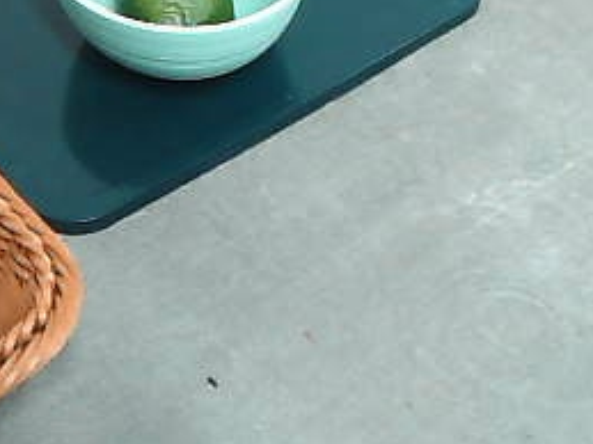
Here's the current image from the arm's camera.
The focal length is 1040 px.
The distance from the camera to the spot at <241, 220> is 18 inches.
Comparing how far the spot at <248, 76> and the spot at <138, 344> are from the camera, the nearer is the spot at <138, 344>.
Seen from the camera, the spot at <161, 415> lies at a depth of 15 inches.
